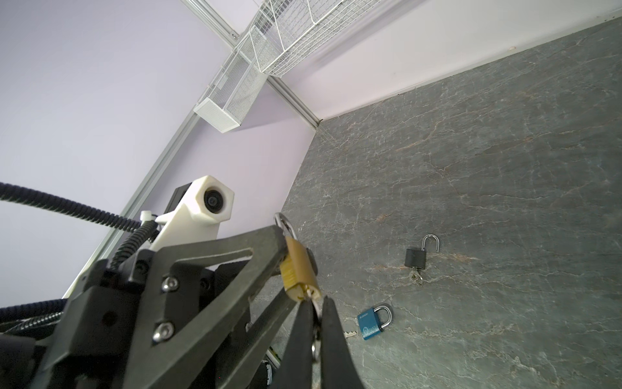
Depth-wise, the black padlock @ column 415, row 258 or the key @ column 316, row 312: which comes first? the key
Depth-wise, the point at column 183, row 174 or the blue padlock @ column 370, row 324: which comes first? the blue padlock @ column 370, row 324
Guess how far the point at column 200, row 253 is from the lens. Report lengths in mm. Depth: 116 millimeters.
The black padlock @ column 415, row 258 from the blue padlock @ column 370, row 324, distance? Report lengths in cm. That's roughly 13.2 centimeters.
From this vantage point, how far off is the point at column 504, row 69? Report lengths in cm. It's roughly 44.0 centimeters from the lens.
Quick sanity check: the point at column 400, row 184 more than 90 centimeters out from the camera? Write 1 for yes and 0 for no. 0
